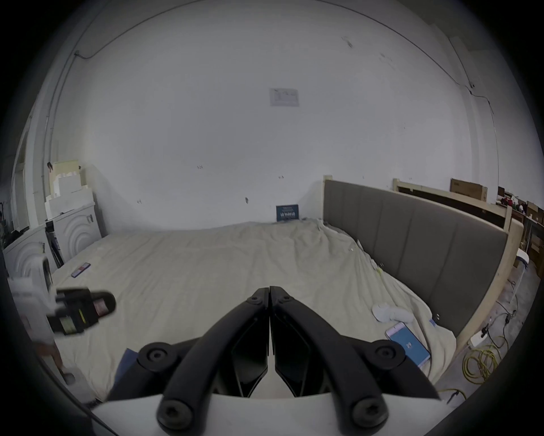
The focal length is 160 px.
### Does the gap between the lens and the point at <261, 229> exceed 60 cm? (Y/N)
Y

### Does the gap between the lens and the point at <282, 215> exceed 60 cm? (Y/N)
Y

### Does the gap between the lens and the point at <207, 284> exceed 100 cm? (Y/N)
N

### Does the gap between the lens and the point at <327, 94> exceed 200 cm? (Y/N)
N

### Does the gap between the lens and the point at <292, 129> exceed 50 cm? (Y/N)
Y

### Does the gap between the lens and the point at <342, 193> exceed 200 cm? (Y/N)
N

